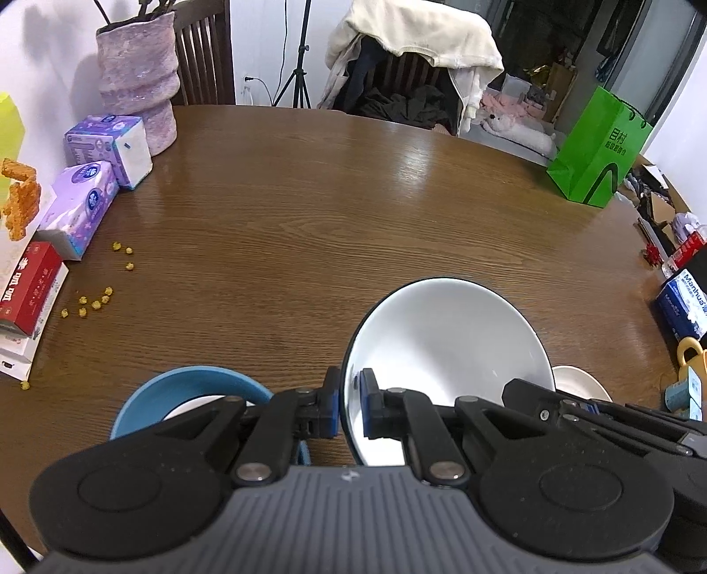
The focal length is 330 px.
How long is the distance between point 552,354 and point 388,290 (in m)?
0.239

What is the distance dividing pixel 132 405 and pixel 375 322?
0.191 m

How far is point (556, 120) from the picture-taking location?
2.941 m

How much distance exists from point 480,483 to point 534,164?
2.740 ft

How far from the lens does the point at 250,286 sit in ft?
1.158

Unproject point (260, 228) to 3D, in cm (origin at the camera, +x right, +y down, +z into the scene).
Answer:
(-11.5, -8.2, 40.0)

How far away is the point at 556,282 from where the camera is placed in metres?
0.453

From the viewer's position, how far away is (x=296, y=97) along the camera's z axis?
150.5cm

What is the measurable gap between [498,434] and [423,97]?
140.3 centimetres

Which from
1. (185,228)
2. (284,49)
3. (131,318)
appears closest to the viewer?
(131,318)

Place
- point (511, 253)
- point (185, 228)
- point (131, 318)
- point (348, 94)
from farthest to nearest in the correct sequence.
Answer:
point (348, 94) → point (511, 253) → point (185, 228) → point (131, 318)

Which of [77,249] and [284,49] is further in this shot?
[284,49]

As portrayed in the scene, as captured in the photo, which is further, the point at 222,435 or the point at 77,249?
the point at 77,249

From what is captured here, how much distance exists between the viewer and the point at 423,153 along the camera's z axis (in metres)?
0.572

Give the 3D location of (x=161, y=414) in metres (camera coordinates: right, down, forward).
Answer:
(-0.152, 0.096, 0.220)

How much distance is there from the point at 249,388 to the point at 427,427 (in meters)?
0.176

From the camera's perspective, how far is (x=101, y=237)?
0.348m

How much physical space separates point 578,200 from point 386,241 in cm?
55.2

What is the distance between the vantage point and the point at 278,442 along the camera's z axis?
72 mm

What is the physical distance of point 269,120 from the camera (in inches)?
21.76

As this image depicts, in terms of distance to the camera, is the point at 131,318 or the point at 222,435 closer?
the point at 222,435

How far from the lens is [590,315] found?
1.417ft

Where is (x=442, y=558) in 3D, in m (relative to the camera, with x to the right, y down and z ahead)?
(0.014, 0.041, 0.037)
